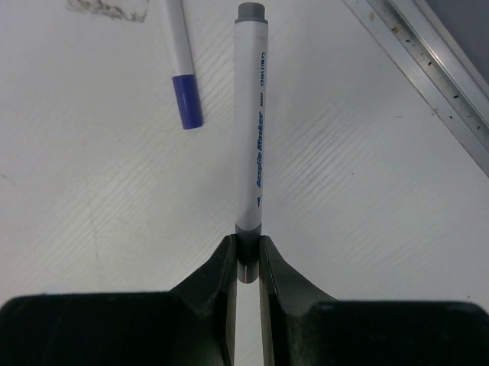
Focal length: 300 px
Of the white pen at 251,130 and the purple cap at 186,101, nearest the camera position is the white pen.
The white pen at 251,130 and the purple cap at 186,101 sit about 0.08 m from each other.
